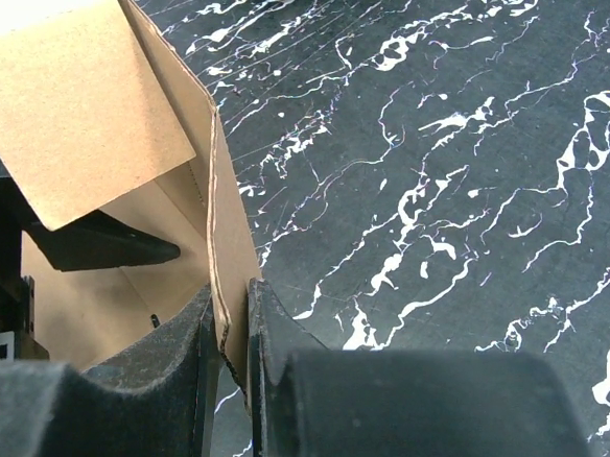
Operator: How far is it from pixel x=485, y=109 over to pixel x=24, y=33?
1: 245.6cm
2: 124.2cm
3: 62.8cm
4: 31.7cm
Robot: 4
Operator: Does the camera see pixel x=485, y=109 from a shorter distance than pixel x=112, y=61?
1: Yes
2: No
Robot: 2
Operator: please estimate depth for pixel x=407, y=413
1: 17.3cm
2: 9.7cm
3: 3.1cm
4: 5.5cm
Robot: 3
